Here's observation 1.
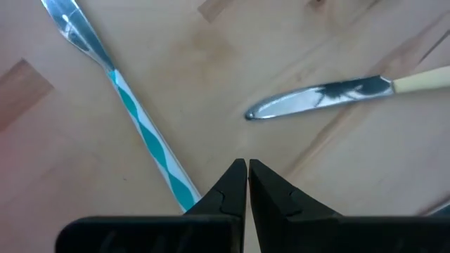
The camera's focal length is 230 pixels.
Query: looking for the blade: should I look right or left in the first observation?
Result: Right
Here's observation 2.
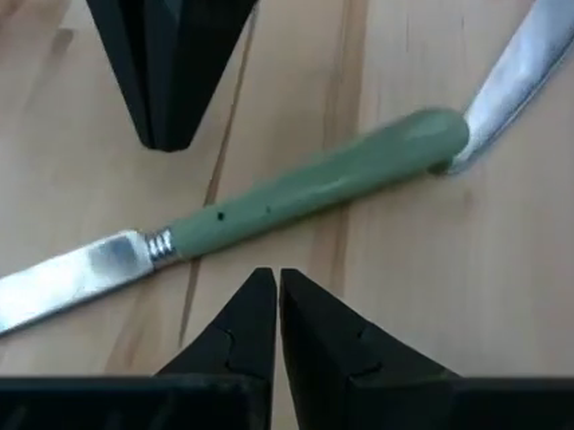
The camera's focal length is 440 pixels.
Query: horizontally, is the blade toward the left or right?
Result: Left
